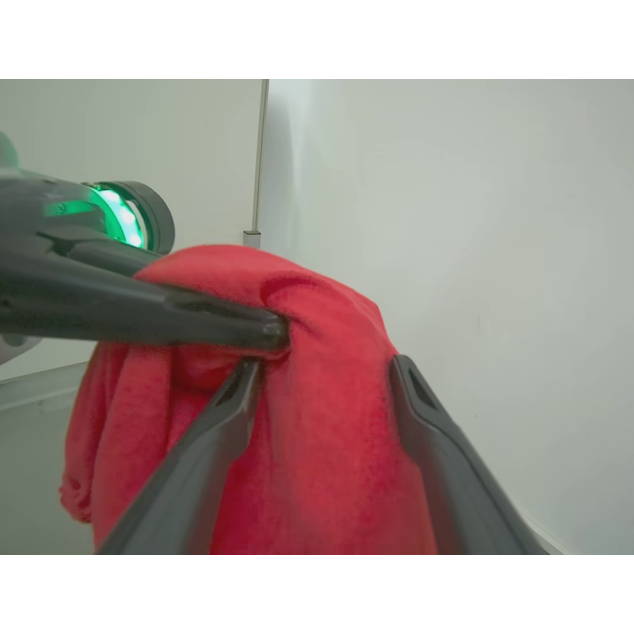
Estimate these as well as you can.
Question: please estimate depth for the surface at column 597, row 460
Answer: 45 centimetres.

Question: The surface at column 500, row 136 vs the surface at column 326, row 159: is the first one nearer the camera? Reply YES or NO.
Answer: YES.

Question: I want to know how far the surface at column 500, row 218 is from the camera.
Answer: 53 centimetres.

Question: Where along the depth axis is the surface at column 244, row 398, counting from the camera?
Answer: 8 centimetres.

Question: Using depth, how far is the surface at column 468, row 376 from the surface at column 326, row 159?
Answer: 64 centimetres.

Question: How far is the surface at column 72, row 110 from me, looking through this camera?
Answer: 50 centimetres.

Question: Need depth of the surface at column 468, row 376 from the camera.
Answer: 61 centimetres.

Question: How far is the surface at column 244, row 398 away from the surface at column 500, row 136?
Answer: 62 centimetres.

